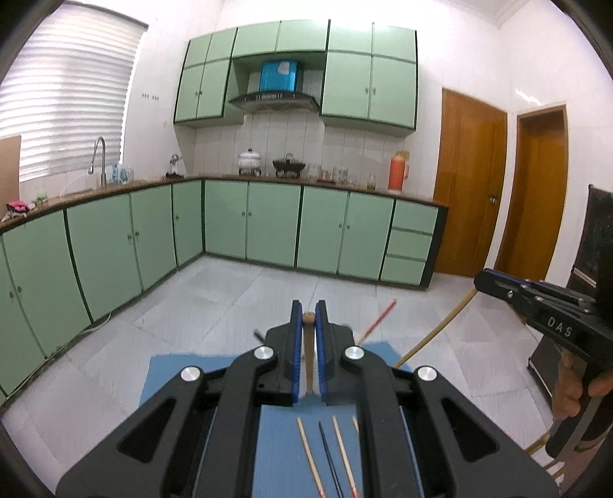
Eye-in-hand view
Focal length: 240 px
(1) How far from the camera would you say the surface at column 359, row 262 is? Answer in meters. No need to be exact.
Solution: 1.9 meters
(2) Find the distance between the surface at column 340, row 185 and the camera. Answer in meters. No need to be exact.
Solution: 1.8 meters
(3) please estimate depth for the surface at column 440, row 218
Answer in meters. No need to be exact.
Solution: 1.7 meters
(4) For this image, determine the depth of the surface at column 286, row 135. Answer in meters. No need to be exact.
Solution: 2.2 meters
